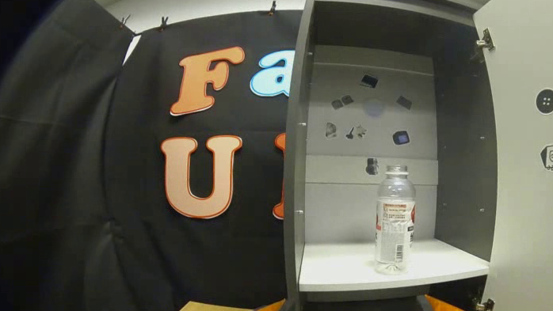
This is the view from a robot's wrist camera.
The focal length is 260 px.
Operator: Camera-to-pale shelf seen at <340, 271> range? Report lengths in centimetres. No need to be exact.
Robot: 37 cm
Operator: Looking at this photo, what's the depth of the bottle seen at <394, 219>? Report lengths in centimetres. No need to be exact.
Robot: 35 cm
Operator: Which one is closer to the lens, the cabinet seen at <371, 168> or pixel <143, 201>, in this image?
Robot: the cabinet seen at <371, 168>
